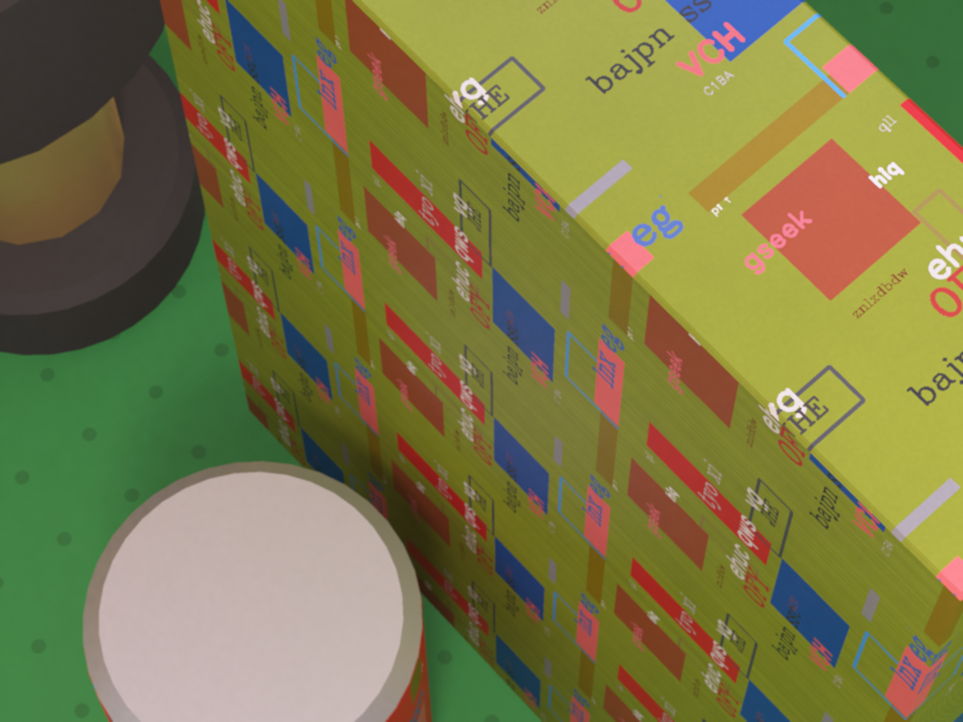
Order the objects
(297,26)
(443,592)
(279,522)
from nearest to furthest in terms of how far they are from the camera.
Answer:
(297,26), (279,522), (443,592)

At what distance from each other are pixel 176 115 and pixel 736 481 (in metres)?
0.320

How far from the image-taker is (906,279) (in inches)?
18.25

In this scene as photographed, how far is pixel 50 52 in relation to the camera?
2.172ft

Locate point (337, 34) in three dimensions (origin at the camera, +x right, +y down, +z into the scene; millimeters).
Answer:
(-24, -55, 503)

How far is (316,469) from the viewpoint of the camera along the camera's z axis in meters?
0.763

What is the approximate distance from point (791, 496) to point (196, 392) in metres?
0.334

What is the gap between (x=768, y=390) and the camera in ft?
1.499

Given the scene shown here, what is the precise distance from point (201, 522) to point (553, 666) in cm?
9.6

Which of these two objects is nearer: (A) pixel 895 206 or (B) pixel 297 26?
(A) pixel 895 206

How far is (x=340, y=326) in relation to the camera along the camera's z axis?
63.9 centimetres

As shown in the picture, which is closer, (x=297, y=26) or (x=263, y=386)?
(x=297, y=26)

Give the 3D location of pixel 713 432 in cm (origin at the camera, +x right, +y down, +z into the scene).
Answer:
(3.8, 1.2, 48.5)

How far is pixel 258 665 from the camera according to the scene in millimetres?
641

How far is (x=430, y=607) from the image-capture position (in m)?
0.761

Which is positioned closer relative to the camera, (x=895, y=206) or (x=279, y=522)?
(x=895, y=206)

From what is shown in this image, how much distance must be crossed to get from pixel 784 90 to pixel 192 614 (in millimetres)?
225

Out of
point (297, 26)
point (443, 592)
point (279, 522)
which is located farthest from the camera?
point (443, 592)

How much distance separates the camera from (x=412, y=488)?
0.689m

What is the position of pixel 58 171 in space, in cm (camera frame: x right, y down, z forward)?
(-10.4, -4.7, 73.3)

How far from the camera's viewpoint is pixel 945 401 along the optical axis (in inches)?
17.95

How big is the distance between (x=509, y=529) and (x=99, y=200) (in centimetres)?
17.7

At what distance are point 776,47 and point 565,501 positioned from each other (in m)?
0.137
